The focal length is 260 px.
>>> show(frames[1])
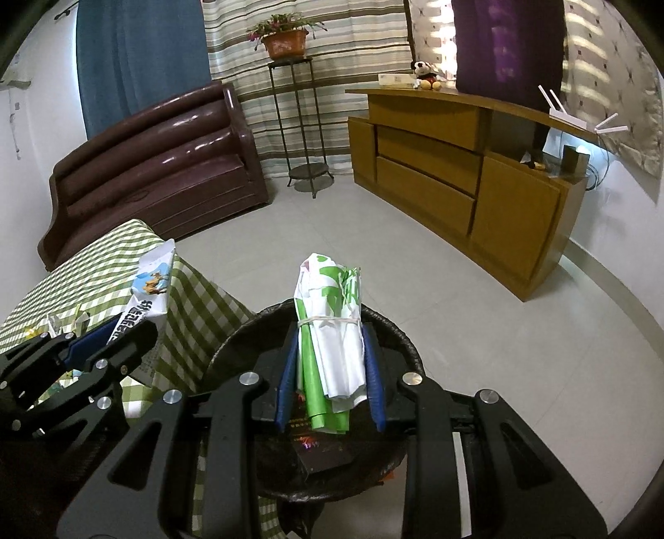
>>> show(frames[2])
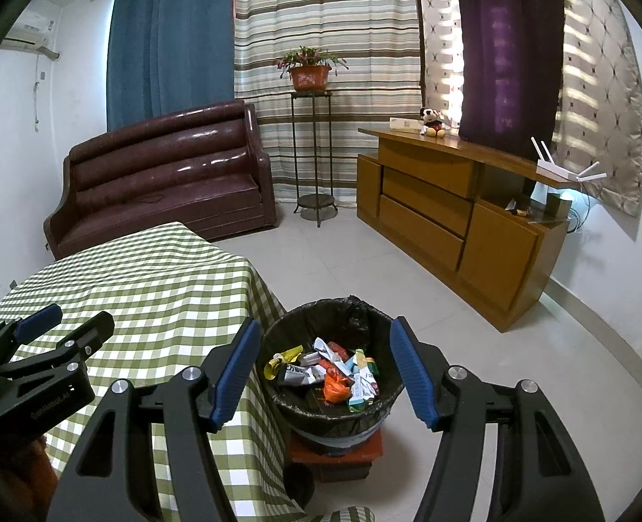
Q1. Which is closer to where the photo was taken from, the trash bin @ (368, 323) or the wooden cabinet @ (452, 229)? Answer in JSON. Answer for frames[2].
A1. {"answer": "trash bin"}

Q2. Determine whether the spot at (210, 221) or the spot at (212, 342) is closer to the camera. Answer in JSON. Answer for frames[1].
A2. {"answer": "spot at (212, 342)"}

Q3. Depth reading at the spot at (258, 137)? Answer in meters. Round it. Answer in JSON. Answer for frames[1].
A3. {"answer_m": 1.8}

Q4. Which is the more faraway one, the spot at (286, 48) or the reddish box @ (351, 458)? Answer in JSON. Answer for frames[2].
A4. {"answer": "spot at (286, 48)"}

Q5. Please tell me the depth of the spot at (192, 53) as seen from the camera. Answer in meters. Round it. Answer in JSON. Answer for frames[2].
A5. {"answer_m": 1.5}

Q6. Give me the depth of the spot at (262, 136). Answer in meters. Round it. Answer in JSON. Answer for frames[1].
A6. {"answer_m": 1.8}

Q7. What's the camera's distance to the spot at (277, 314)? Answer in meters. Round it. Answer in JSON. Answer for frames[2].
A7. {"answer_m": 0.5}

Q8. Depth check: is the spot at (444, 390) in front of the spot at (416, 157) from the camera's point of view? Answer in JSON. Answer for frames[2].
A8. {"answer": true}

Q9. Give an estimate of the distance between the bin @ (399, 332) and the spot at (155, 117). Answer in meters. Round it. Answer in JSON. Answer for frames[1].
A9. {"answer_m": 2.2}

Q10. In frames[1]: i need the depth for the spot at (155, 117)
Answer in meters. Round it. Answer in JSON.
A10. {"answer_m": 1.3}

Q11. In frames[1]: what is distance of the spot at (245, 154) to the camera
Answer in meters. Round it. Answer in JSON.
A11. {"answer_m": 1.4}

